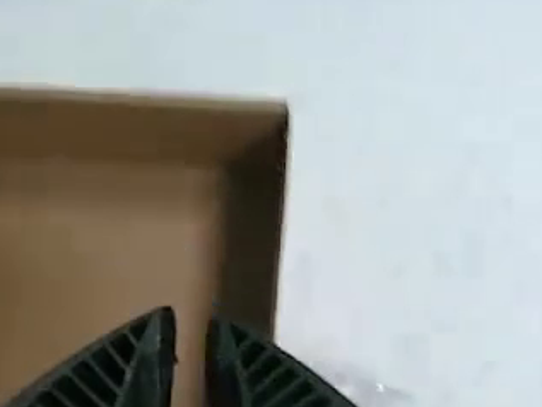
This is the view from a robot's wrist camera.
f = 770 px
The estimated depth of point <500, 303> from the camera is 10.8 inches.
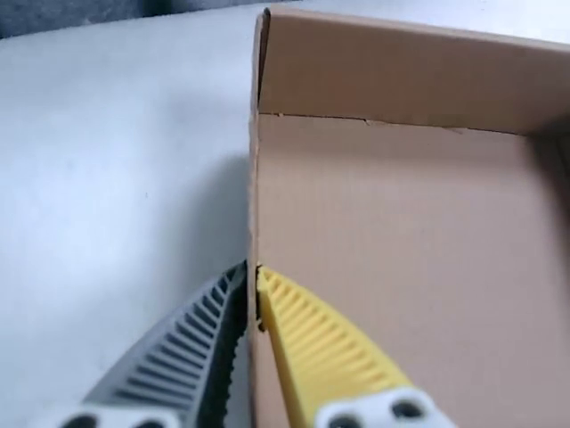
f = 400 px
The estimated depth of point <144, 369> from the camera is 3.4 inches.
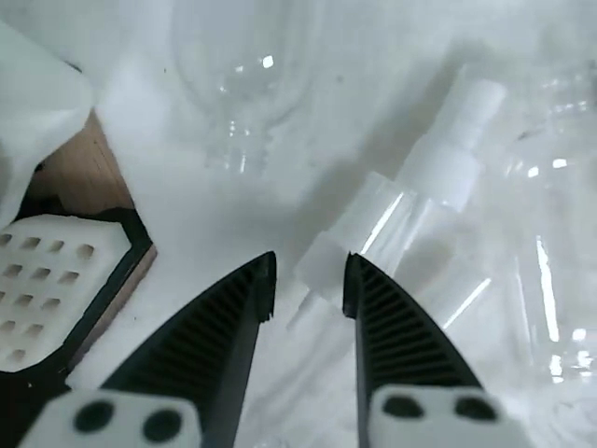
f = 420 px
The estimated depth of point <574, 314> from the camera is 5.7 inches.
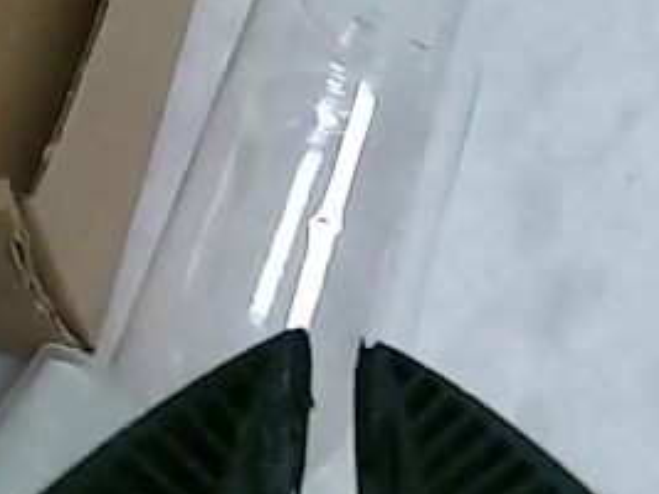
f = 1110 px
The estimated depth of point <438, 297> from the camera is 7.5 inches.
